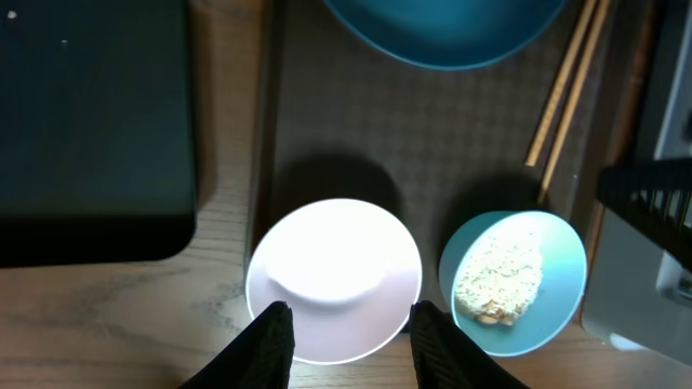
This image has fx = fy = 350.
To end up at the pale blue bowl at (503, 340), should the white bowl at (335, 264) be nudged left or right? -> Right
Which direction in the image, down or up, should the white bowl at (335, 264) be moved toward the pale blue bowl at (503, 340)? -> Down
